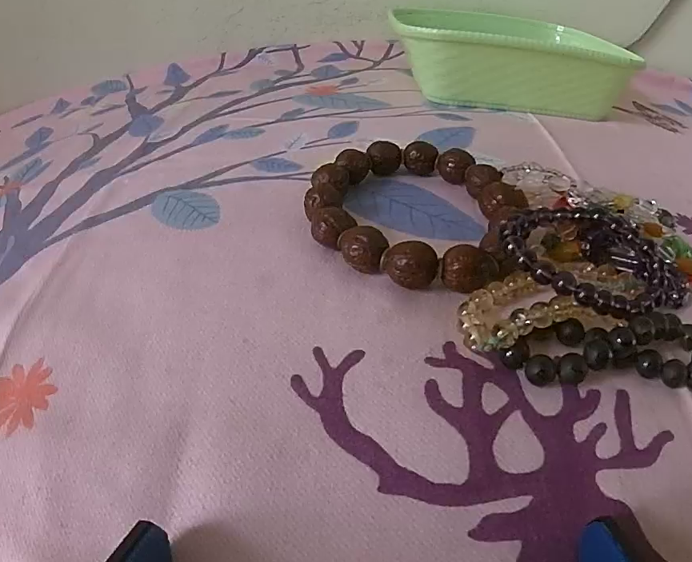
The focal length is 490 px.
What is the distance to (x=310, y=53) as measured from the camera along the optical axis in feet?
1.416

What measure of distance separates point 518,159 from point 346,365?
6.45 inches

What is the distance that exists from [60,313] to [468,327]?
0.151 m

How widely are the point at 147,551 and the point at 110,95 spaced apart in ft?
1.468

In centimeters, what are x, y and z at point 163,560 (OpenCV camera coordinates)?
(-4.4, 6.2, 9.5)

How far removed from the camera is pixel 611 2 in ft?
1.248

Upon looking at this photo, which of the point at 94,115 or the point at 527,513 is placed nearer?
the point at 527,513

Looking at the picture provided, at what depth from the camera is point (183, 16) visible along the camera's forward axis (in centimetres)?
40.6

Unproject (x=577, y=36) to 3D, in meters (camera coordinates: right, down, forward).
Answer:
(0.197, -0.232, 0.369)

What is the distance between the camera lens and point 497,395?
0.132 meters

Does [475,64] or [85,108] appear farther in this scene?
[85,108]

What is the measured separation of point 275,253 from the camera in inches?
7.28

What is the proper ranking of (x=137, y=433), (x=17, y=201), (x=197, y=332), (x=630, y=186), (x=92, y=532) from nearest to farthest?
(x=92, y=532)
(x=137, y=433)
(x=197, y=332)
(x=630, y=186)
(x=17, y=201)

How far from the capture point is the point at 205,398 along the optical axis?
5.34 inches

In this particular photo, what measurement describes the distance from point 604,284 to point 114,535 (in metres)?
0.172

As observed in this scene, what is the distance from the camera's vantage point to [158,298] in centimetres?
17.1

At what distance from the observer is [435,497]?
0.110 m

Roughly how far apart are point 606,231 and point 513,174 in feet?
0.210

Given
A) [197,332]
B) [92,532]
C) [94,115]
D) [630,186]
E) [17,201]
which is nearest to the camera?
[92,532]

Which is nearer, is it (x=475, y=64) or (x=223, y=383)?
(x=223, y=383)

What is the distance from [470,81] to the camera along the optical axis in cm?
29.4

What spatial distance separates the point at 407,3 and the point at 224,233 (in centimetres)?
33.6

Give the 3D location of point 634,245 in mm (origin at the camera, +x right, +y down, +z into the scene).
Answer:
(106, -18, 162)
